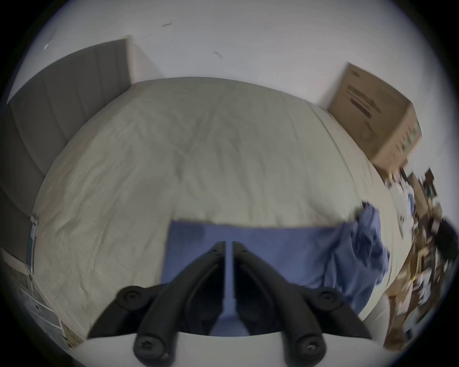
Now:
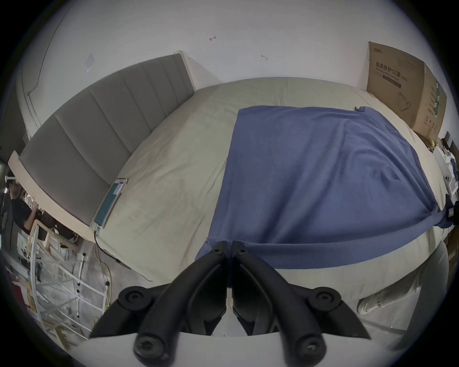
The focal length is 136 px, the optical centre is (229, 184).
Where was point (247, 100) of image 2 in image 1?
[168, 111]
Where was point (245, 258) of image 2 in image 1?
on the gripper
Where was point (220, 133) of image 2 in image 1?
[111, 172]
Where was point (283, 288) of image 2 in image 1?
on the gripper
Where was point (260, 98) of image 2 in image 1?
[186, 110]
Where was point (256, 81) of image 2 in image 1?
[198, 82]
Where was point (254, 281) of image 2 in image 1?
on the gripper
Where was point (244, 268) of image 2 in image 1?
on the gripper
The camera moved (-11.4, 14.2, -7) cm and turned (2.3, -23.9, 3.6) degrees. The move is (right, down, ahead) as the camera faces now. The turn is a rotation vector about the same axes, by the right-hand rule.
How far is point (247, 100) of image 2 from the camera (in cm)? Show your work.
Match in image 1: (168, 111)
Lens distortion: too large to triangulate
Depth by eye ≈ 49.9 cm
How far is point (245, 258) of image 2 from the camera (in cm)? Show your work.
Match in image 1: it moves with the camera, so can't triangulate
Depth by eye ≈ 7.7 cm
